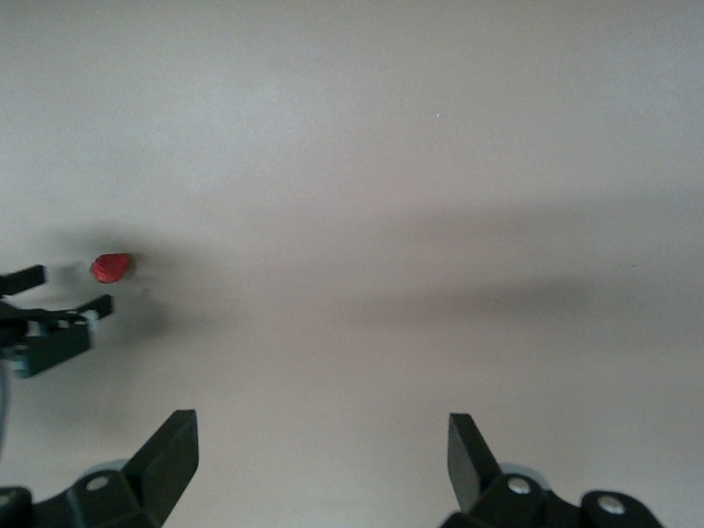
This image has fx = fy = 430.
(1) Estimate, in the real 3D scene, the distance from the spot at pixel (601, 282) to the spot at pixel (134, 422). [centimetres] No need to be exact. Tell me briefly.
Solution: Estimated: 56 cm.
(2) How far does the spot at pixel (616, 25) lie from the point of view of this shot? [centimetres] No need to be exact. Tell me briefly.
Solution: Roughly 37 cm.
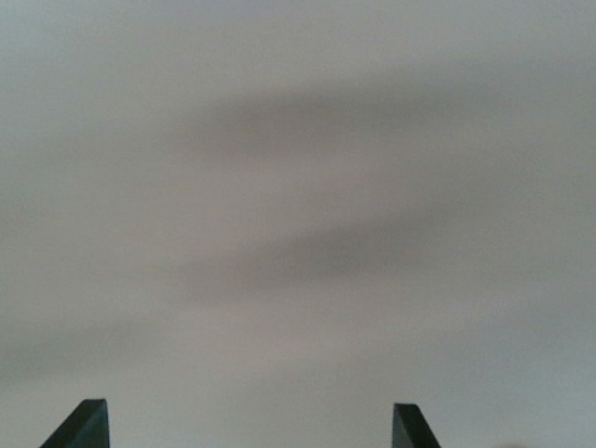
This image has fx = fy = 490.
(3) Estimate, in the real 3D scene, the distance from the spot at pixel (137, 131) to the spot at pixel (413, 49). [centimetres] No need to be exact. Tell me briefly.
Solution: Estimated: 16 cm.
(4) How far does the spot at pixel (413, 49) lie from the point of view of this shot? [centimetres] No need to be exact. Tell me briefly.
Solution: Roughly 27 cm.
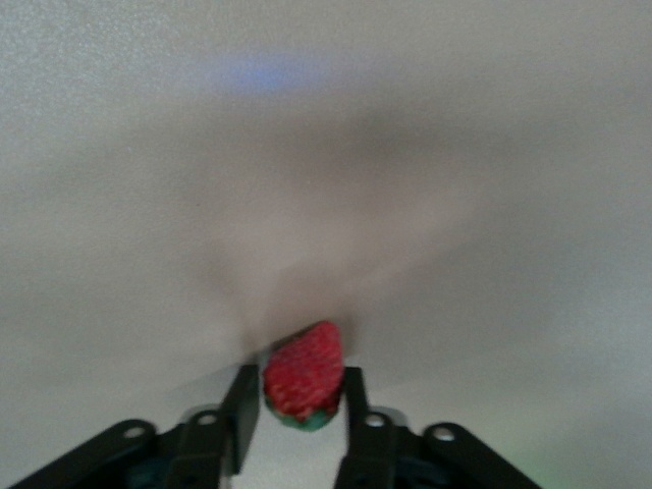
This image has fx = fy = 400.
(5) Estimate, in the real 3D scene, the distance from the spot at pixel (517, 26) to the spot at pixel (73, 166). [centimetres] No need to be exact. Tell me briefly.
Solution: Estimated: 14 cm.
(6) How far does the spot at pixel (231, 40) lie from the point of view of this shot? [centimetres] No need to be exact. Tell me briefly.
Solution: Roughly 11 cm.
